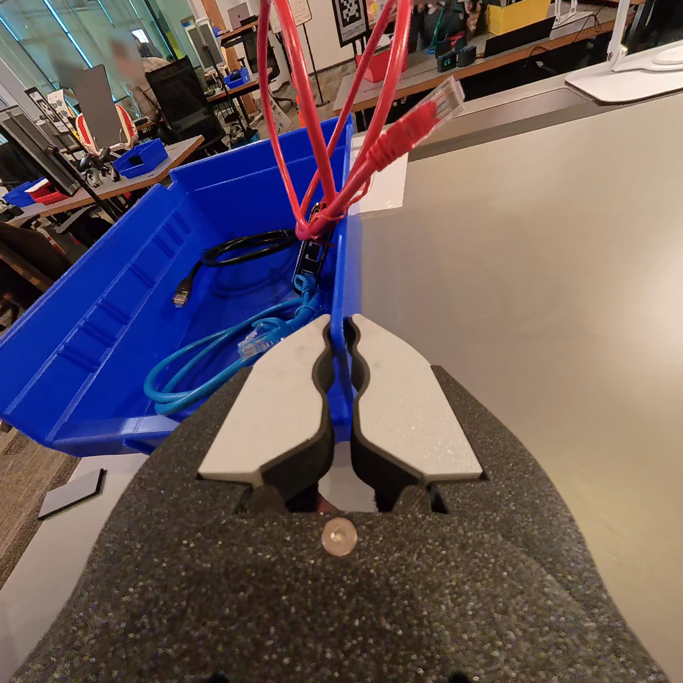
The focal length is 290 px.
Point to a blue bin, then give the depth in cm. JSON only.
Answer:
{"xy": [111, 306], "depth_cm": 22.7}

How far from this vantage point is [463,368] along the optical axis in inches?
7.60

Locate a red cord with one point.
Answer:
(309, 98)

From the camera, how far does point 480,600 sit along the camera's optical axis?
4.3 cm

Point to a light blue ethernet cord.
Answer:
(207,366)

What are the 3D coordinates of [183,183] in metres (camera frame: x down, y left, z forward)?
(-0.178, 0.178, 0.323)

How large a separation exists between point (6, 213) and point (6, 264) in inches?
48.78

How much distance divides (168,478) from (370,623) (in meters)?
0.048

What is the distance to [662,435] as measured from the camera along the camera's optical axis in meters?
0.143

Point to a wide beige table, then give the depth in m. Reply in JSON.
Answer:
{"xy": [536, 295], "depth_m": 0.214}

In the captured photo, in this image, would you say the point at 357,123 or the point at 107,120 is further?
the point at 107,120

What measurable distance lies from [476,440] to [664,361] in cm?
17.7

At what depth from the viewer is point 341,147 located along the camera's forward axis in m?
0.281

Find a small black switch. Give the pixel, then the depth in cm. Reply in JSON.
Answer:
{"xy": [312, 251], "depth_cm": 22.1}

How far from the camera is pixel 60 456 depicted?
141.7 centimetres

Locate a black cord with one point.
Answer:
(236, 247)

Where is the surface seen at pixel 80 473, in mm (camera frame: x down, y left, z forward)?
(102, 202, 221)

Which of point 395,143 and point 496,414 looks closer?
point 395,143

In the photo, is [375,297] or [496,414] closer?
[496,414]

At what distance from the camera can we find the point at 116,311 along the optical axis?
0.230 meters

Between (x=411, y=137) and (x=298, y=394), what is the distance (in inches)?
4.49

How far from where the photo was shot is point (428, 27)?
1.570 meters

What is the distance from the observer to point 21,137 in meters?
1.166
